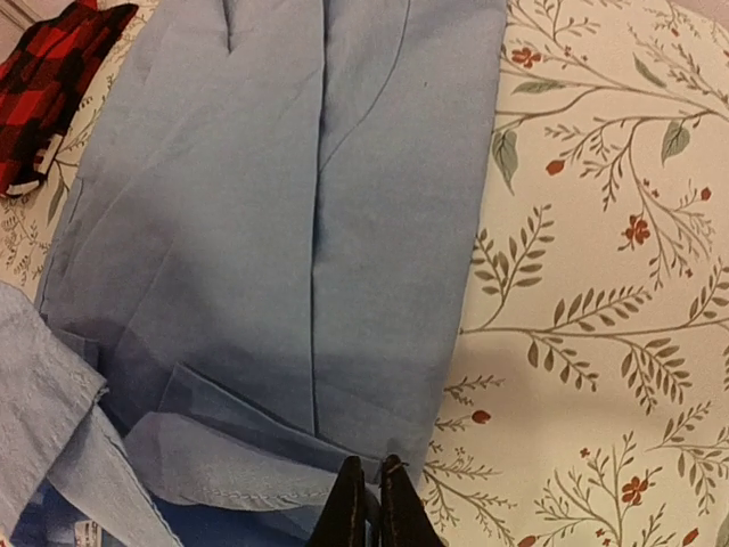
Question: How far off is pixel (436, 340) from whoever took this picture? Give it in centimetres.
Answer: 14.4

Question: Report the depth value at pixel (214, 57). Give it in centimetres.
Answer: 19.3

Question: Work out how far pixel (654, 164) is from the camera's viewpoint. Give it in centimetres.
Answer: 14.7

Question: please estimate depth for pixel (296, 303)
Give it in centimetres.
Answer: 14.9

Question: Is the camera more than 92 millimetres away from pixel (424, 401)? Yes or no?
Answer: Yes.

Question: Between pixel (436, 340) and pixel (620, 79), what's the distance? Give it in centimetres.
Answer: 17.0

